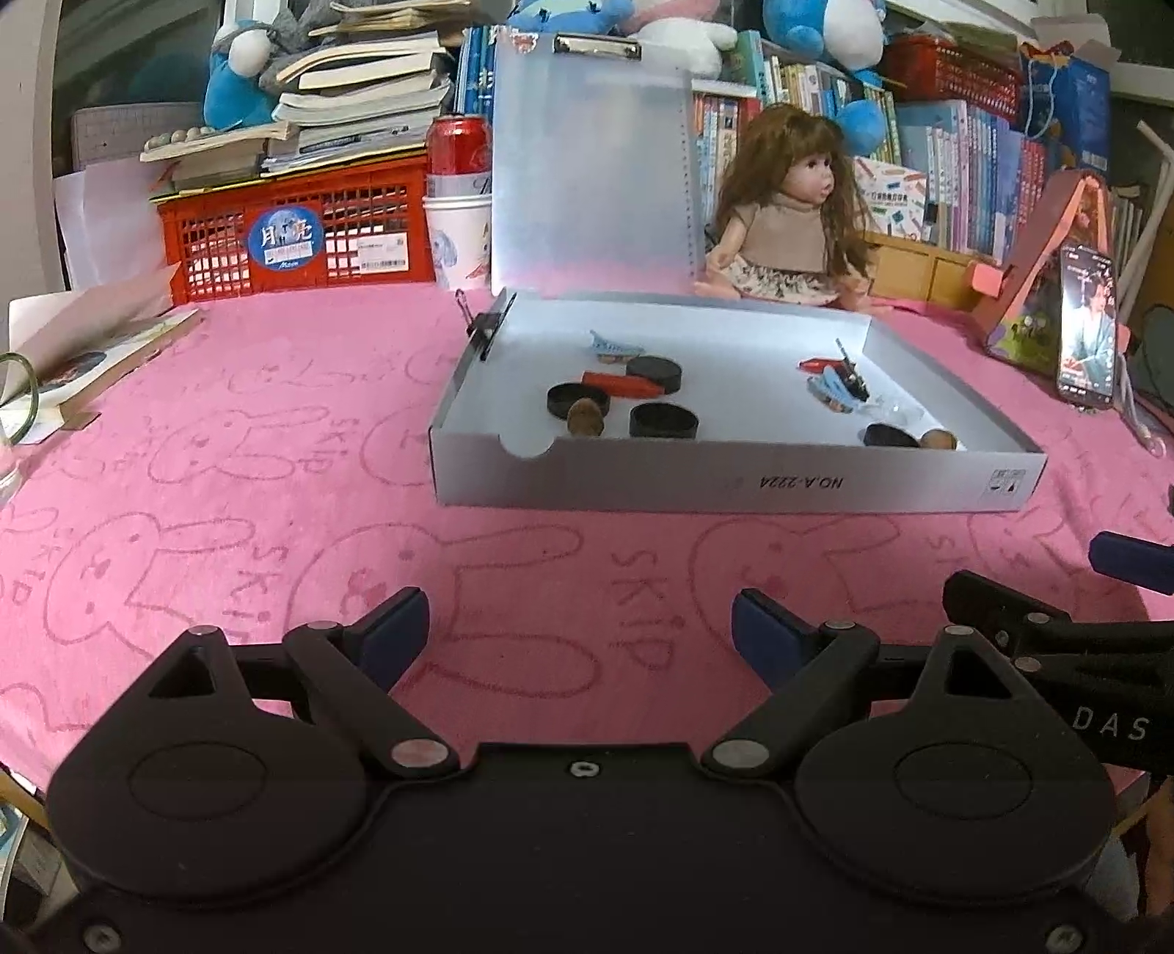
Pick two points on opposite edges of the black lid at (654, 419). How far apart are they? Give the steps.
Real size ≈ 3.4 cm
Edges: (629, 418), (697, 421)
Size in the image = √((697 − 629)² + (421 − 418)²) = 68 px
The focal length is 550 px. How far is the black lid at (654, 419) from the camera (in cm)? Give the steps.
Depth = focal length × real size / size in the image = 550 × 3.4 / 68 = 27.5 cm
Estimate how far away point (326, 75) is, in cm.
43.4
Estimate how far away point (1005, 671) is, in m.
0.066
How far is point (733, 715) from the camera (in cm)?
14.0
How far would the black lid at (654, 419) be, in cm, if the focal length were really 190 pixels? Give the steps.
Depth = focal length × real size / size in the image = 190 × 3.4 / 68 = 9.5 cm
